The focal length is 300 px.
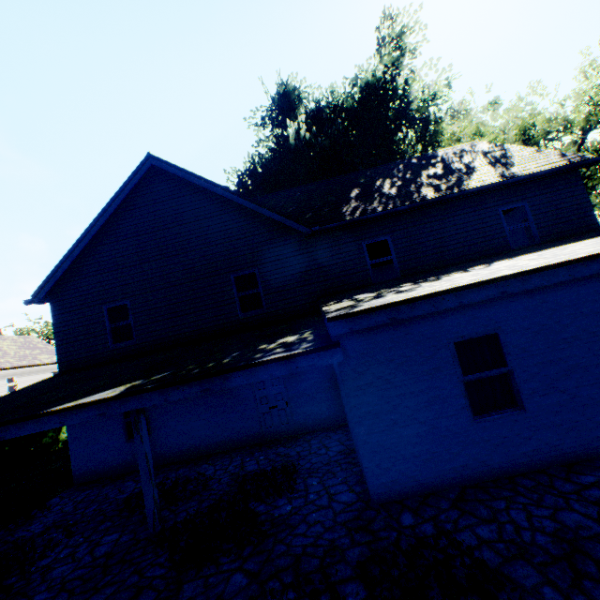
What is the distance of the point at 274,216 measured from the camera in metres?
10.9

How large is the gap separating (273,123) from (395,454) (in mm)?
32192

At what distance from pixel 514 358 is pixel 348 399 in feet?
10.3

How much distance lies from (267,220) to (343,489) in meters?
8.88

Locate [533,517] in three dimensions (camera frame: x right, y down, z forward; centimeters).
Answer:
(331, 307, 425)

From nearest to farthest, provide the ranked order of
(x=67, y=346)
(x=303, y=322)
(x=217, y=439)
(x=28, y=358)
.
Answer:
(x=303, y=322) < (x=217, y=439) < (x=67, y=346) < (x=28, y=358)

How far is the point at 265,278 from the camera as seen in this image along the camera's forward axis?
36.4 feet

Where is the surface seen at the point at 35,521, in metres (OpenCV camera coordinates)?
(-7.29, 6.10, 8.26)

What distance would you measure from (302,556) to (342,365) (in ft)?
9.82

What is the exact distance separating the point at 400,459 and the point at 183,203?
11072mm

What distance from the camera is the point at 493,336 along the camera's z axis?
5898 mm

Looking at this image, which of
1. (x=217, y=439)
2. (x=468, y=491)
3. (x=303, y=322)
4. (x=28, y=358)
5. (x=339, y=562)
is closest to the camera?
(x=339, y=562)

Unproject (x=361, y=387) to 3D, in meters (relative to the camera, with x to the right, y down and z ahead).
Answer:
(1.15, 1.64, 5.63)

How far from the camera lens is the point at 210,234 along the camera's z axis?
11.4 meters

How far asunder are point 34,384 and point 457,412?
486 inches

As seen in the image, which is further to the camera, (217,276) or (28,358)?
(28,358)

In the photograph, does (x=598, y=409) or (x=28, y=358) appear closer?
(x=598, y=409)

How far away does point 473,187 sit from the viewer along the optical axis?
10727 millimetres

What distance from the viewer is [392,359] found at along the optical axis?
5648 millimetres

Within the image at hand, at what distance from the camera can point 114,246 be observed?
11625 mm

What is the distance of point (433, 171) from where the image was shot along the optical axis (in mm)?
13508

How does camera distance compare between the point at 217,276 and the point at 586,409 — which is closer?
the point at 586,409

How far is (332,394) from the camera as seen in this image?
1048 centimetres
